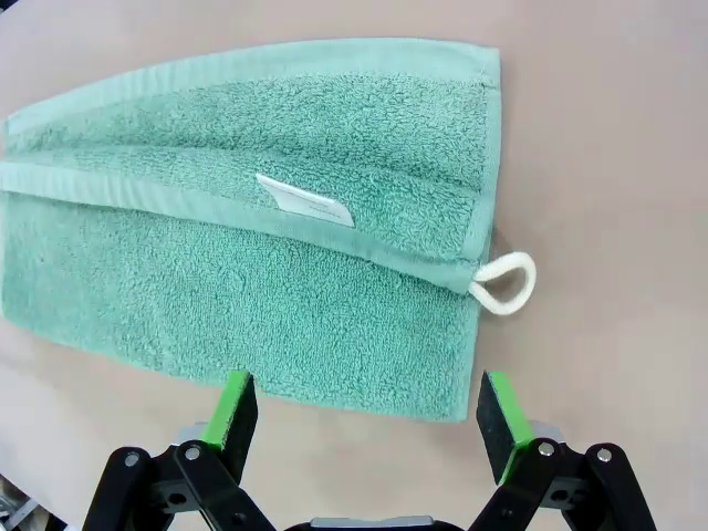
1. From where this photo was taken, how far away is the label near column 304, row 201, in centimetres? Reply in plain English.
The label near column 304, row 201 is at a depth of 16.1 centimetres.
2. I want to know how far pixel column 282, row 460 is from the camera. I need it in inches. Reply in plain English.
Pixel column 282, row 460 appears at a camera distance of 8.8 inches.
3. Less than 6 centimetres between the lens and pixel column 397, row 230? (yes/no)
no
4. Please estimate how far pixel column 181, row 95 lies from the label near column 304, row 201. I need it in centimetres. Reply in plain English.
As the crow flies, pixel column 181, row 95 to the label near column 304, row 201 is 9.5 centimetres.
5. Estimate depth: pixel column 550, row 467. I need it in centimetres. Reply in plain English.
The estimated depth of pixel column 550, row 467 from the camera is 8.1 centimetres.
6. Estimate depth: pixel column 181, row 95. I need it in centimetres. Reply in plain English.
The estimated depth of pixel column 181, row 95 from the camera is 18.0 centimetres.
